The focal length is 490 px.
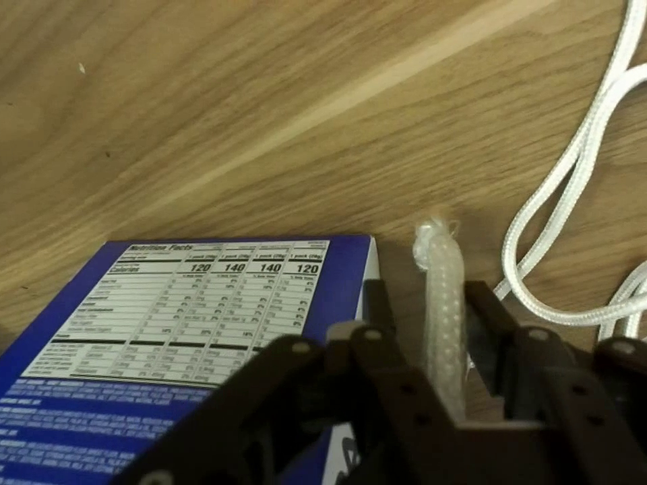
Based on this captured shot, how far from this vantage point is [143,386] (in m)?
0.202

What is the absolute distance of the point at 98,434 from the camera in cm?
18.7

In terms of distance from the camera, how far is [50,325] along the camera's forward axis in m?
0.245

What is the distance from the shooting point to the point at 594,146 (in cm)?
20.0

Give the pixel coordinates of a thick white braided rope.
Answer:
(445, 302)

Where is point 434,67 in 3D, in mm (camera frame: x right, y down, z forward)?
(46, -72, 202)

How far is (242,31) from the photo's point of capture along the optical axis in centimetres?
20.9

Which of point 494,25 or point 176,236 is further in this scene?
point 176,236

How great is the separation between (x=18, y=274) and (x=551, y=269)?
33.9 cm

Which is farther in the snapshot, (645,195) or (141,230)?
(141,230)

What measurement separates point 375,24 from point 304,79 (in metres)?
0.038

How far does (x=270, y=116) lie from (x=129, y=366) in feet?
0.416

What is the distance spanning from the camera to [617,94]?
188 millimetres

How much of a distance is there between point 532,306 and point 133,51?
226 millimetres

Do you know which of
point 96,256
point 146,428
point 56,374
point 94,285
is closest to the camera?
point 146,428

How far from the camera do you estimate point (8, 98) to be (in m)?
0.253

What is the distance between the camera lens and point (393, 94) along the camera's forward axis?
0.213 meters

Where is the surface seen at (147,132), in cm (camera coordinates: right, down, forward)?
(-8.8, -5.5, 24.9)
